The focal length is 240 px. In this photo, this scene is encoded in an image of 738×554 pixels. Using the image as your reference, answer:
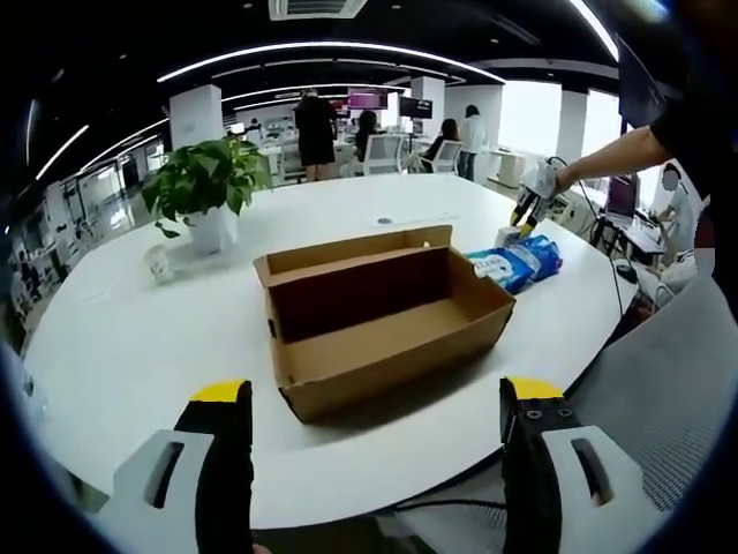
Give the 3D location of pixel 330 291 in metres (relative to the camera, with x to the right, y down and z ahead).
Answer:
(-0.066, 0.023, 0.337)

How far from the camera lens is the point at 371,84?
5.381 metres

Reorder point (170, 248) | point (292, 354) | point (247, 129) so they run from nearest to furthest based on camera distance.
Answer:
point (292, 354), point (170, 248), point (247, 129)

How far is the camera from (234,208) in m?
0.445

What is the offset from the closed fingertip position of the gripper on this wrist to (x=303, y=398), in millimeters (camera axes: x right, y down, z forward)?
(-67, 66, 77)

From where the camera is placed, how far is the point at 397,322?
14.55 inches

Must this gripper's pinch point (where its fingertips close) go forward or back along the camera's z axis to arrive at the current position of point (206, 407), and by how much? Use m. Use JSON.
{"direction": "back", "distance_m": 0.057}

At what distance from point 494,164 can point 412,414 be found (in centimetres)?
518.6

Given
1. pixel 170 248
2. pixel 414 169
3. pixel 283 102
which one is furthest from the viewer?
pixel 283 102

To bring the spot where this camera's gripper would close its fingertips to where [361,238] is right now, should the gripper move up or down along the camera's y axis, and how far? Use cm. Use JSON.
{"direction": "up", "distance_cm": 12.5}

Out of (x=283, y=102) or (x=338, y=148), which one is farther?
(x=283, y=102)

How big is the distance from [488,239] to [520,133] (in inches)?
215.52

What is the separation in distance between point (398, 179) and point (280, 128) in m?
5.851

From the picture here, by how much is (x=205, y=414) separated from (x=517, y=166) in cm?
531.7

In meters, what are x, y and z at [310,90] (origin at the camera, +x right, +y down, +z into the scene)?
(-0.752, -2.068, 2.085)

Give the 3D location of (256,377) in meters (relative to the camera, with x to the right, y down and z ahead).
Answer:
(-0.163, 0.139, 0.279)

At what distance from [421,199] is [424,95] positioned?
6.259m

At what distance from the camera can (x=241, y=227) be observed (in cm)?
67.5

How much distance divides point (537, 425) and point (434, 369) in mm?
219

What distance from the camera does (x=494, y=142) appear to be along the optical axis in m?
4.766

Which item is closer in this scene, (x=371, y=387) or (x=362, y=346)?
(x=371, y=387)

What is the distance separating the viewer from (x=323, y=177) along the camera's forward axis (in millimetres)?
2793

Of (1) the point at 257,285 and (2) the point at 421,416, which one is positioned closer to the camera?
(2) the point at 421,416

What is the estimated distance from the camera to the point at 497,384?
275mm

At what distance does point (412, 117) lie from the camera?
3377 mm

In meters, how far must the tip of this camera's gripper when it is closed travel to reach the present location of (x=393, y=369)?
0.117

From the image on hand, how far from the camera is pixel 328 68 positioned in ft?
14.053
